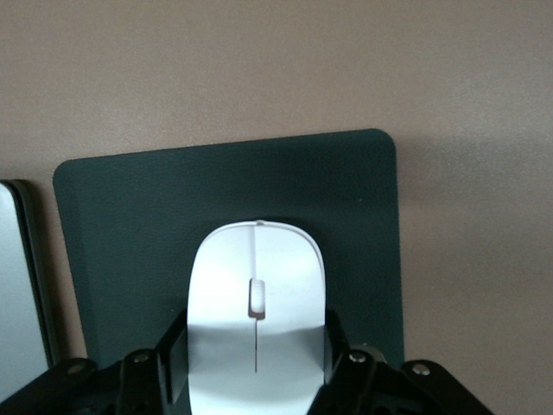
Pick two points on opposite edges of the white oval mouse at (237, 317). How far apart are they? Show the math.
Actual size ≈ 5.5 cm
Endpoints: (187, 317), (324, 317)
Apparent size = 324 - 187 = 137 px
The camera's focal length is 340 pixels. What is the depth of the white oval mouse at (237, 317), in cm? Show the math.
Depth = focal length * actual size / apparent size = 340 * 5.5 / 137 = 13.6 cm
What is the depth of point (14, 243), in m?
0.150
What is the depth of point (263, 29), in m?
0.149
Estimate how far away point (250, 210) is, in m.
0.160
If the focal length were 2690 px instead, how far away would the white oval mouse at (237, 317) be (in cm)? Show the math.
Depth = focal length * actual size / apparent size = 2690 * 5.5 / 137 = 108.0 cm
